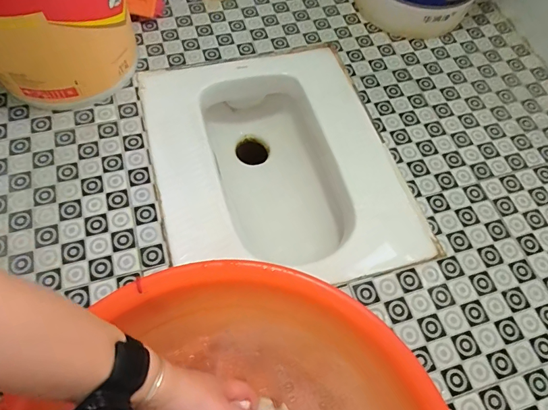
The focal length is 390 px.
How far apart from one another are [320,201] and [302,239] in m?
0.09

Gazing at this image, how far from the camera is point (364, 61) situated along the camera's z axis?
2.769 feet

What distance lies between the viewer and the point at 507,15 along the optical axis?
36.18 inches

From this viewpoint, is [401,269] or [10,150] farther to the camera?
[10,150]

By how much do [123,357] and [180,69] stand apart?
630 mm

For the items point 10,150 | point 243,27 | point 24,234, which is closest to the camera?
point 24,234

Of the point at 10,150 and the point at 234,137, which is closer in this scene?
the point at 10,150

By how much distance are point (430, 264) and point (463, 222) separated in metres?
0.11

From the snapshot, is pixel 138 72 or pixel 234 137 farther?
pixel 234 137

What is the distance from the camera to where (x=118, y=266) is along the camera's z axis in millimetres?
597

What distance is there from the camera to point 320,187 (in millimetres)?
786

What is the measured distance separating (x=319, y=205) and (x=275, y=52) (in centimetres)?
35.6

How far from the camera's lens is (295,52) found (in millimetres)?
852

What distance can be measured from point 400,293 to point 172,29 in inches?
28.26

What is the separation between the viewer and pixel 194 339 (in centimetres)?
52.9

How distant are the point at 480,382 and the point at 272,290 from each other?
0.34 metres

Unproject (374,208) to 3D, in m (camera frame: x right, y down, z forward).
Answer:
(0.173, 0.006, 0.662)

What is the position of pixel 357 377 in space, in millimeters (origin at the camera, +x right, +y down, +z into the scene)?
(103, 213, 476)

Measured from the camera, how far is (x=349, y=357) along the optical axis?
0.48 meters

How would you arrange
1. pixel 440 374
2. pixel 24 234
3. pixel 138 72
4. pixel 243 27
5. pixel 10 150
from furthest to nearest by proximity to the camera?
1. pixel 243 27
2. pixel 138 72
3. pixel 10 150
4. pixel 24 234
5. pixel 440 374

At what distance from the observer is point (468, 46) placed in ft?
2.91

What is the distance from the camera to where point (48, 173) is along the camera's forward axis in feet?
2.19

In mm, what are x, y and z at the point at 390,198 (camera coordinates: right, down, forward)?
(203, -11, 672)
